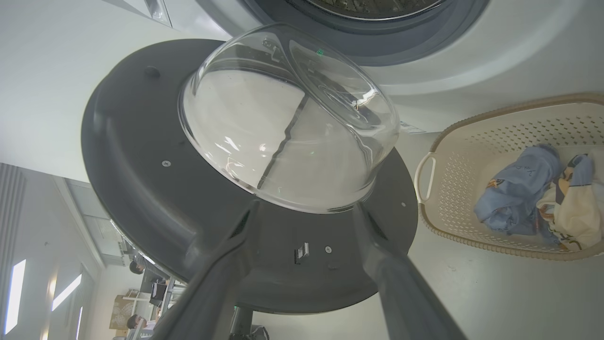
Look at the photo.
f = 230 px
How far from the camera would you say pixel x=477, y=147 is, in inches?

Maybe 18.1 in.

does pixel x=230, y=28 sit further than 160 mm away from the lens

yes

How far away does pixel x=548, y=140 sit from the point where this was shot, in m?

Maybe 0.373 m.

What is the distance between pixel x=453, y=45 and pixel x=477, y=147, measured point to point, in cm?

About 24.8 cm.

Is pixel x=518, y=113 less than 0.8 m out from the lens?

yes

